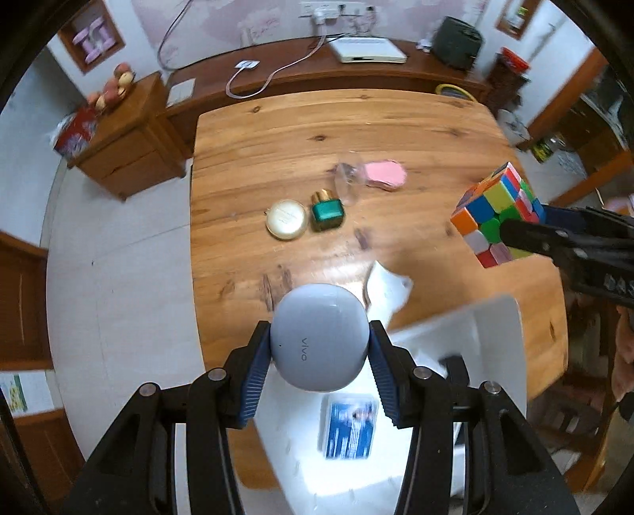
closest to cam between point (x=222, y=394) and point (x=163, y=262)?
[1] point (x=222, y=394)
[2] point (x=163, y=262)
[1] point (x=222, y=394)
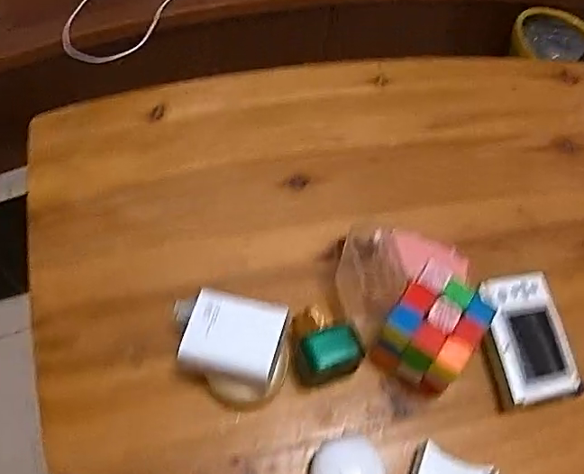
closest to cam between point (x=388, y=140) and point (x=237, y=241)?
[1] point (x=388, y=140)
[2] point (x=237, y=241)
[2] point (x=237, y=241)
